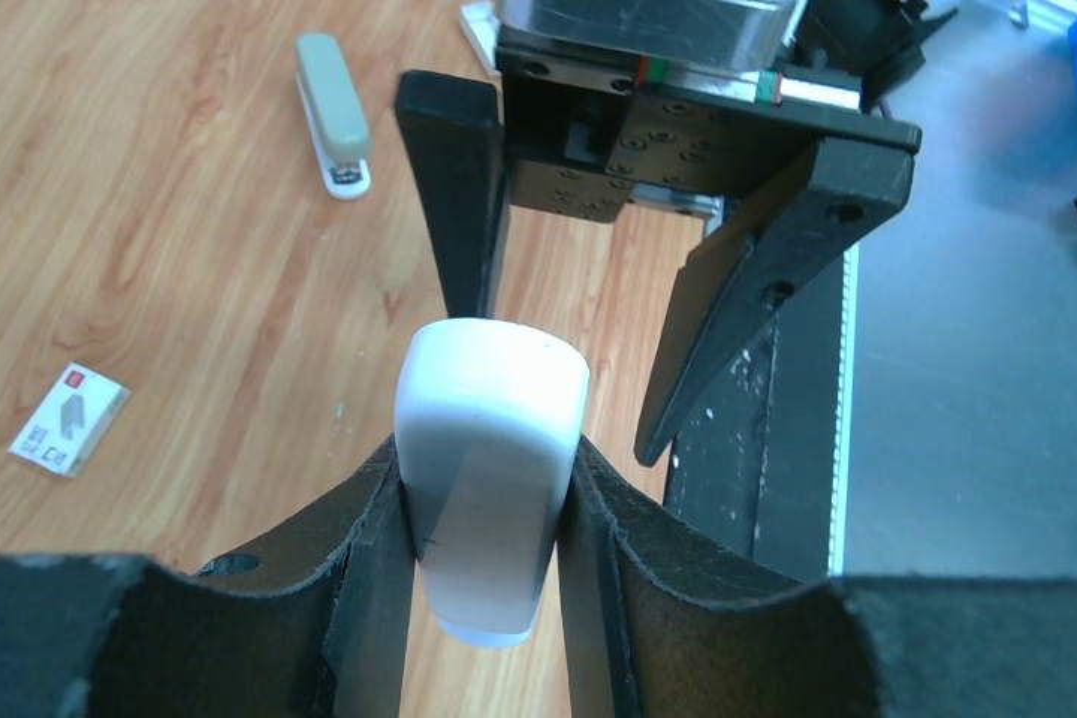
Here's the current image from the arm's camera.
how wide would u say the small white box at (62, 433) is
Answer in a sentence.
I'd estimate 3.4 centimeters.
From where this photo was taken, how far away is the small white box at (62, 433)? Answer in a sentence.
The camera is 33.5 centimeters from the small white box at (62, 433).
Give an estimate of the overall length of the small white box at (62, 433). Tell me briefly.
Best guess, 5.3 centimeters.
